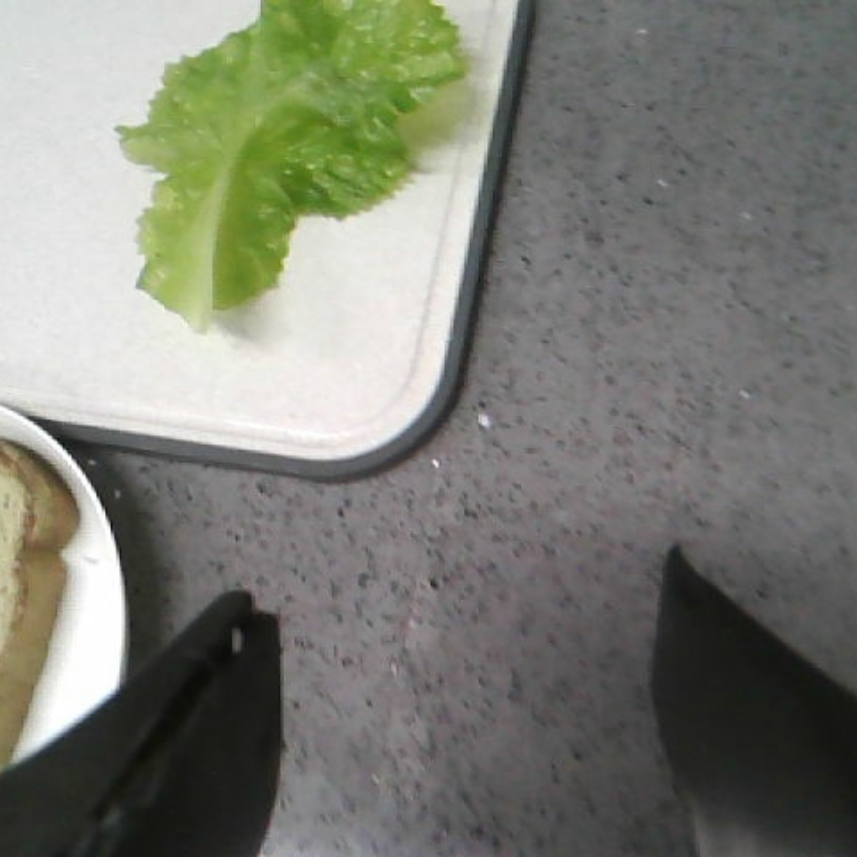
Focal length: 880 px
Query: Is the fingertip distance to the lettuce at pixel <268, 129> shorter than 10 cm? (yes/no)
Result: No.
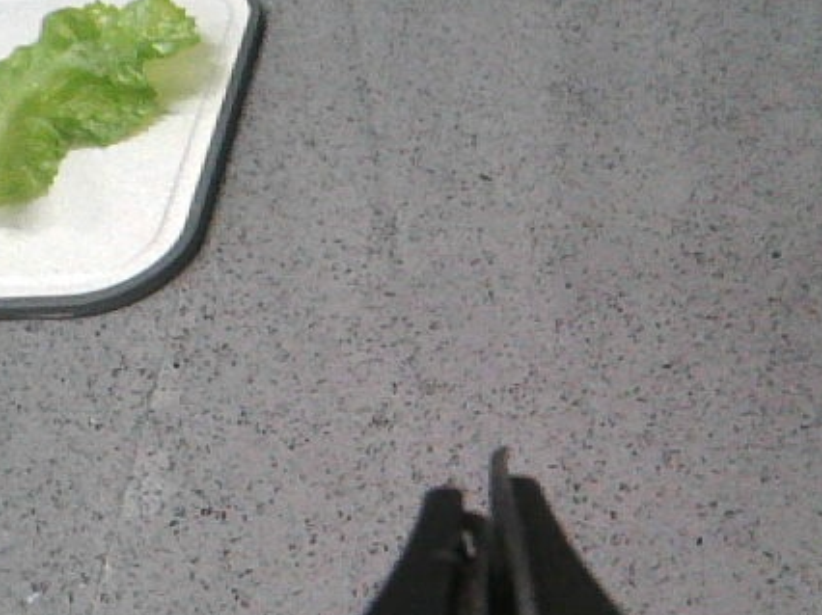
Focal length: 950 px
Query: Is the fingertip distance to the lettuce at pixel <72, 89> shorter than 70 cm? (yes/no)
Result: Yes.
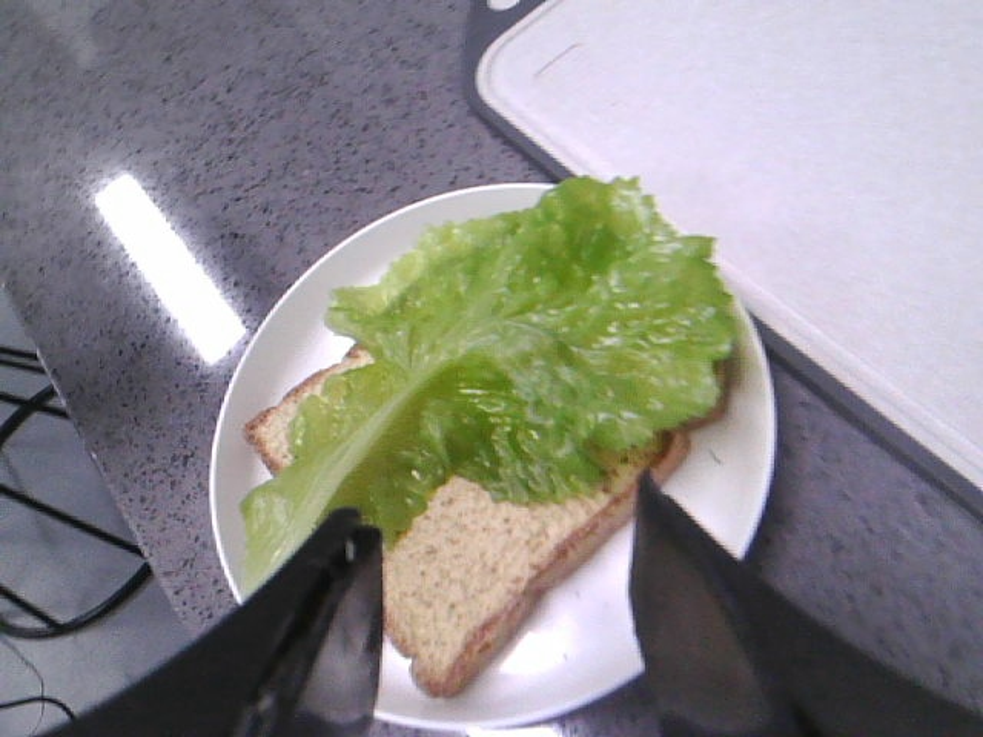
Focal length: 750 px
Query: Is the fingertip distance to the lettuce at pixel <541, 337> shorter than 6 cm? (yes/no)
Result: No.
